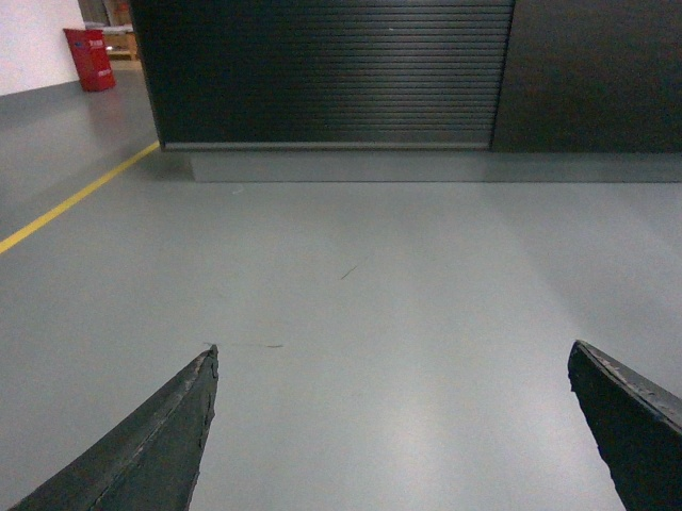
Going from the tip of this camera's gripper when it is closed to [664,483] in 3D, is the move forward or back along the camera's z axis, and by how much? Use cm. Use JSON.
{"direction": "back", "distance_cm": 2.8}

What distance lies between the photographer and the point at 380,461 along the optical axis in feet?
2.33

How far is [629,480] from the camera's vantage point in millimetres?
77

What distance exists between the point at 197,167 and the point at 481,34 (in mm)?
1181

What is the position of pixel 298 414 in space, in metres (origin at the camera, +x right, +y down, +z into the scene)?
(-0.094, 0.279, 0.787)

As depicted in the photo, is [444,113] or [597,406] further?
[444,113]

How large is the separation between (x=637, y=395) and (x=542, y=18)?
1.69 metres

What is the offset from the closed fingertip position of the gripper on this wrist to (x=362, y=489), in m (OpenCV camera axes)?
(0.011, 0.332, 0.568)

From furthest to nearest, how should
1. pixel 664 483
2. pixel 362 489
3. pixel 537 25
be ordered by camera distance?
pixel 537 25 > pixel 362 489 > pixel 664 483

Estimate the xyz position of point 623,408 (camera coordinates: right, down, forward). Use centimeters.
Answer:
(5.1, 2.7, 8.0)

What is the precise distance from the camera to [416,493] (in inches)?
26.10

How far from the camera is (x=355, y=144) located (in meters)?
1.64

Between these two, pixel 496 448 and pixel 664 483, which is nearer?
pixel 664 483

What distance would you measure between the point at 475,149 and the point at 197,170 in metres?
1.12

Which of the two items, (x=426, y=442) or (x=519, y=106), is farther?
(x=519, y=106)

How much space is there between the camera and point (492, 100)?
1.55 m

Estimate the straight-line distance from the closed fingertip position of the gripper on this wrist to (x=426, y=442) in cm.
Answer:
70.9

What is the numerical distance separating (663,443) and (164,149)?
73.18 inches

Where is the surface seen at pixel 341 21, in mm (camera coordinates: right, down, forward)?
(-29, -822, 1445)

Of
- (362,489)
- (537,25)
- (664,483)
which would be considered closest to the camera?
(664,483)

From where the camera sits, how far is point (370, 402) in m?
0.81

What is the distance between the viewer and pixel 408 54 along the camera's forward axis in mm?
1489

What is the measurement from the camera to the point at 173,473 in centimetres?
8.0

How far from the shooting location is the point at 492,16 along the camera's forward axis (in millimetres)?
1426

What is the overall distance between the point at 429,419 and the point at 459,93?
1212 mm

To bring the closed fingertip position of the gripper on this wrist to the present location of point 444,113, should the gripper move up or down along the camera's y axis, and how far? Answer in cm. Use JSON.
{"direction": "up", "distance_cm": 58.0}

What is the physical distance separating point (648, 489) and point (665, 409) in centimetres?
1.5
